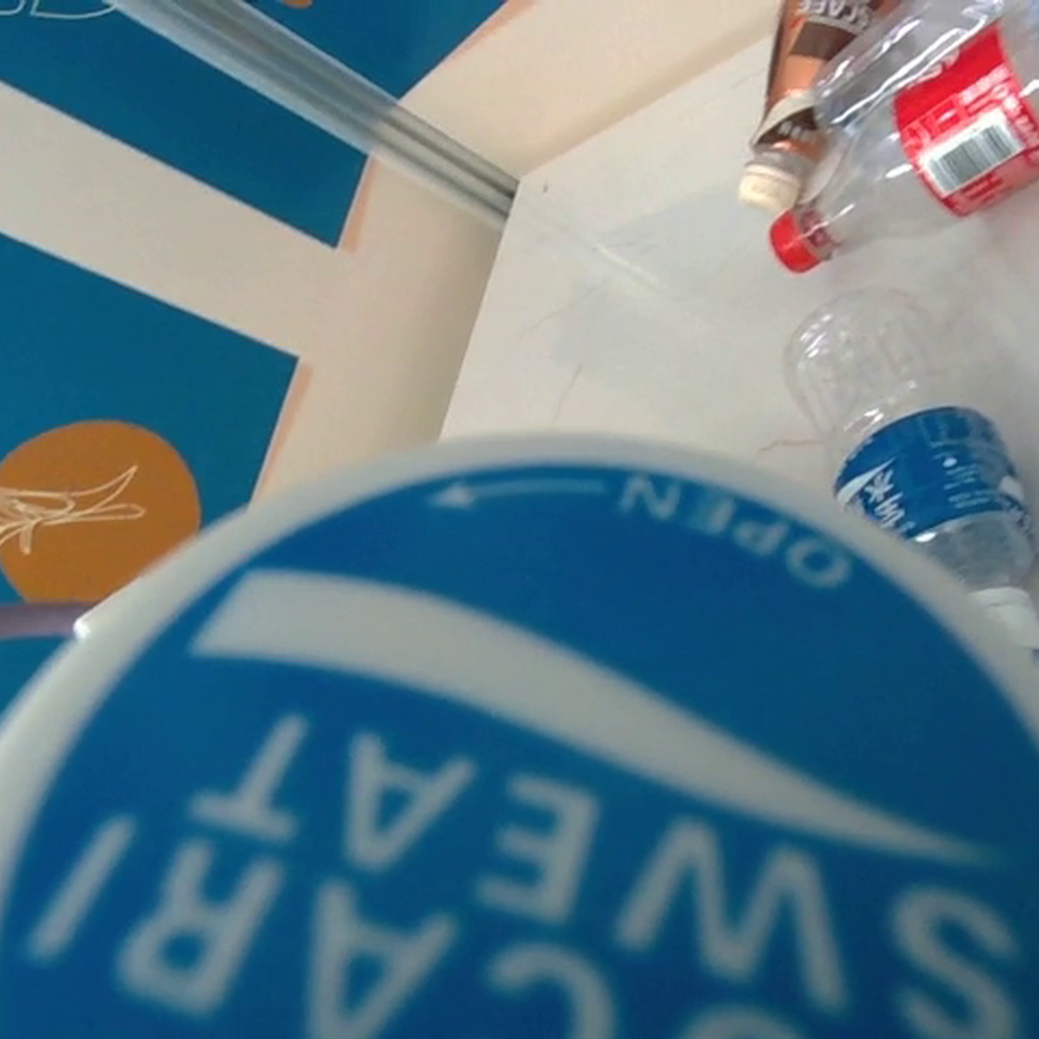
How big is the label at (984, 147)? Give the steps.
Real size ~ 5.8 cm
Opposite edges: (939, 68), (1011, 194)
Size in the image = sqrt((1011 - 939)**2 + (194 - 68)**2) = 145 px
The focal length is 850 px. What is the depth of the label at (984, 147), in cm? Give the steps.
Depth = focal length * real size / size in the image = 850 * 5.8 / 145 = 34.0 cm
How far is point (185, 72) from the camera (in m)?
0.702
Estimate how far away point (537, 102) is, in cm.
70.7
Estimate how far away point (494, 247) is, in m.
0.868
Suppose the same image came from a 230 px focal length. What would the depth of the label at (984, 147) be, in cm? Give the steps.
Depth = focal length * real size / size in the image = 230 * 5.8 / 145 = 9.2 cm
